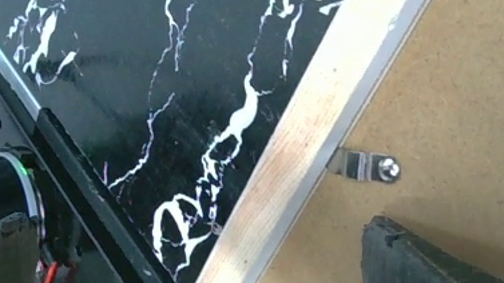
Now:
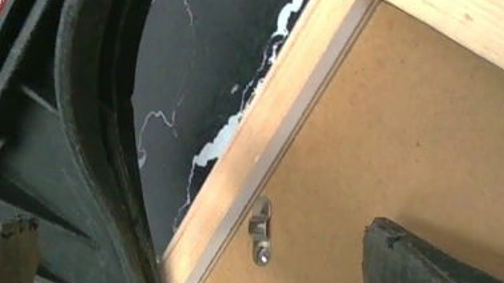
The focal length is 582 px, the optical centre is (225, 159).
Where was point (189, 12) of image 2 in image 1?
out of view
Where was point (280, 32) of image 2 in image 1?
out of view
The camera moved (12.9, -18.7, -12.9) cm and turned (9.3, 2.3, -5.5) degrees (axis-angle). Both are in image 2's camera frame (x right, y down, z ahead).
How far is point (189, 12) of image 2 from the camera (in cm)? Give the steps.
In image 1: out of view, so can't triangulate
Depth by eye ≈ 24.5 cm
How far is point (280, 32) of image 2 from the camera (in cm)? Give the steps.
In image 1: out of view, so can't triangulate
Depth by eye ≈ 21.1 cm
